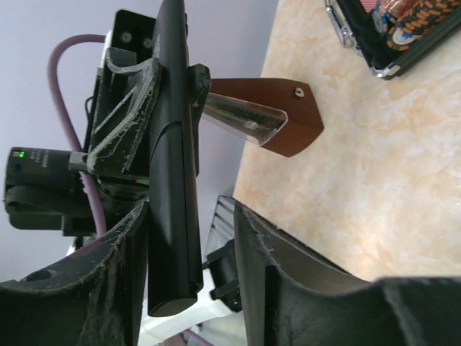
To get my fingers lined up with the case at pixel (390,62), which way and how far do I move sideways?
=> Something like 22.8 centimeters right.
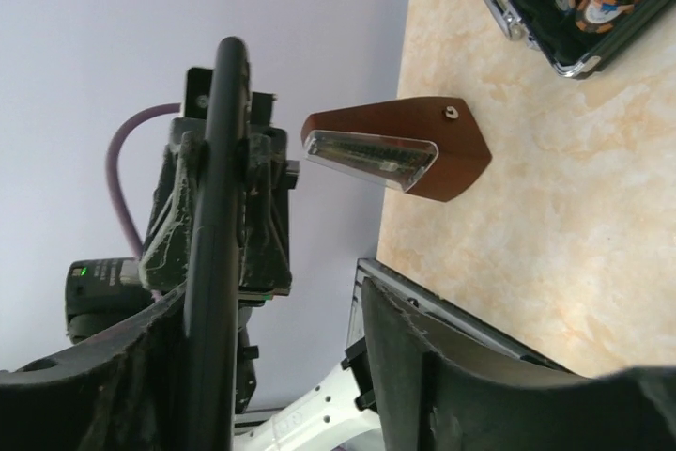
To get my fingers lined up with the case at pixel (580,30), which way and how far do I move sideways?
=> Something like 23.6 centimeters right.
